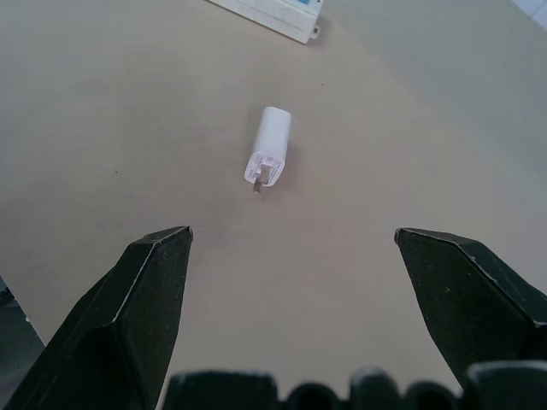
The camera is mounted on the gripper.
Picture-wise, does getting the power strip to the white charger require moving it down or up?
Answer: Down.
Is the measured width of the white charger above 1.1cm? (Y/N)
Answer: Y.
